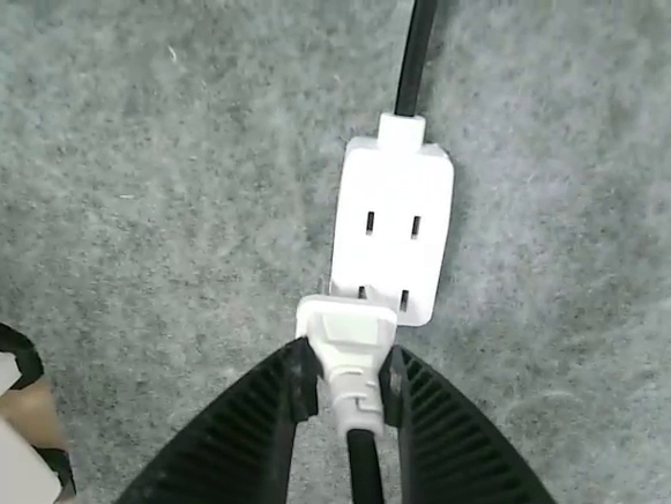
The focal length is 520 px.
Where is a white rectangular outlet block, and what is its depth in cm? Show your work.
Location: (393, 227)
Opposite edges: (336, 212), (448, 225)
Apparent span = √((448 − 336)² + (225 − 212)²) = 113 px
True span ≈ 3.1 cm
Depth = focal length × true span ÷ apparent span = 520 × 3.1 ÷ 113 = 14.3 cm
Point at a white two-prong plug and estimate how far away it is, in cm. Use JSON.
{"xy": [343, 334], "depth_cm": 13.3}
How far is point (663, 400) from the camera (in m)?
0.181
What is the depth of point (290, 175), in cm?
14.9
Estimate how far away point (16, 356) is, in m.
0.177
